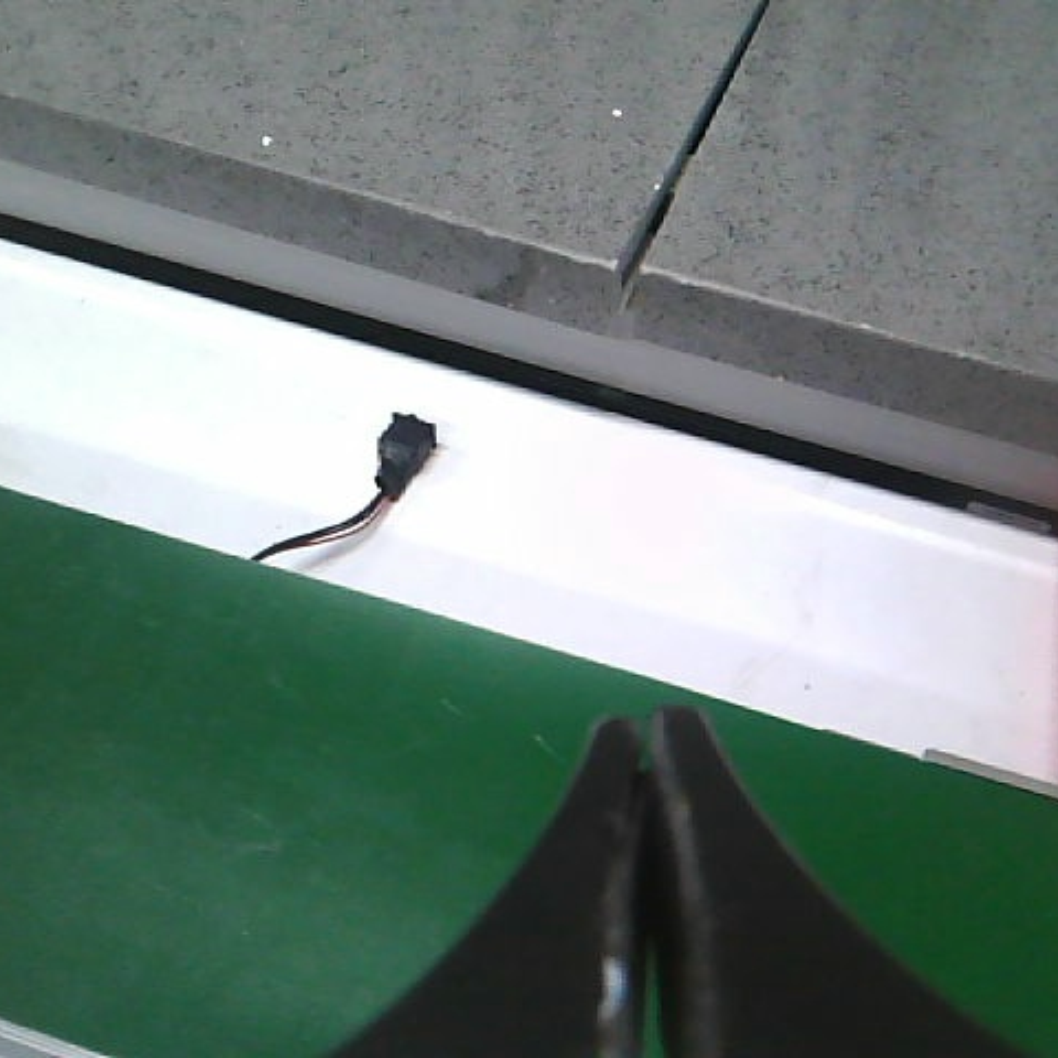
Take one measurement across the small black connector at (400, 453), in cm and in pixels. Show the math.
True span ~ 3.9 cm
Edges: (380, 491), (419, 419)
Span in pixels = sqrt((419 - 380)**2 + (491 - 419)**2) = 82 px
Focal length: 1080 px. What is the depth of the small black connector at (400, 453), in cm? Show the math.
Distance = focal length * true span / span in pixels = 1080 * 3.9 / 82 = 51.4 cm
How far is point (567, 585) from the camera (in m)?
0.458
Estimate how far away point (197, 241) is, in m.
0.529
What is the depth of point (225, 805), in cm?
31.5
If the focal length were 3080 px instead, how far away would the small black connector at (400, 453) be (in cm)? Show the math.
Distance = focal length * true span / span in pixels = 3080 * 3.9 / 82 = 146.5 cm
